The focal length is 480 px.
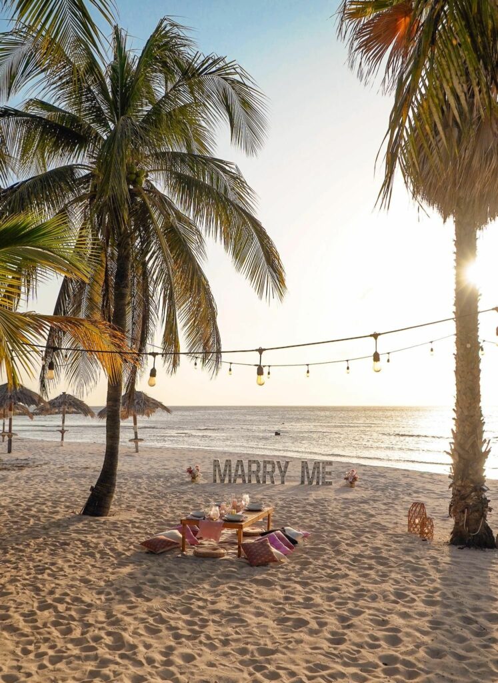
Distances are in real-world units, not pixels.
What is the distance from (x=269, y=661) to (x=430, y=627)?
5.22 feet

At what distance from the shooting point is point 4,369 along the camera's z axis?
13.5 ft

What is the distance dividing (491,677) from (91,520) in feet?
20.5

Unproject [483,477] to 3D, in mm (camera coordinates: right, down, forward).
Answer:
(3380, 1954, 6980)

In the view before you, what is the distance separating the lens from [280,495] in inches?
436

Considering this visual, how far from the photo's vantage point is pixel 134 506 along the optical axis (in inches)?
370

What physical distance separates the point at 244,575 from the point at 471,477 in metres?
3.50

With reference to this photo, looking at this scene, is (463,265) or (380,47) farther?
(463,265)

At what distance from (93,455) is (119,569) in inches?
584

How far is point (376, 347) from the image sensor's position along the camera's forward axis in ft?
23.6

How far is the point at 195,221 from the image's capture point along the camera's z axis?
27.8 feet

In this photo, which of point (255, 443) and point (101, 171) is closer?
point (101, 171)

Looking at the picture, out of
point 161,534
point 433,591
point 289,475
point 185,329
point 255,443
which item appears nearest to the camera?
point 433,591

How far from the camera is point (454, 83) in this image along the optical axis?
2078mm

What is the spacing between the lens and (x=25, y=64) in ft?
20.9

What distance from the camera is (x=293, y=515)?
9.00 m

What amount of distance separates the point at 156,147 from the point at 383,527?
7.15 metres

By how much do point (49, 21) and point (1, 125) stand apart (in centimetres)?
580

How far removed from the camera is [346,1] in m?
3.62

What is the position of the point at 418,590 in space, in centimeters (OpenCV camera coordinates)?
(184, 270, 525)

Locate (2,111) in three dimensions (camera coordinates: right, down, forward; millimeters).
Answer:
(-3726, -3469, 7320)

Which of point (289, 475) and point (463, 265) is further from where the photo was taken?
point (289, 475)

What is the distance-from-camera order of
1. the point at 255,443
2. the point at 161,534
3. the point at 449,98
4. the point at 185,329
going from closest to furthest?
the point at 449,98 < the point at 161,534 < the point at 185,329 < the point at 255,443
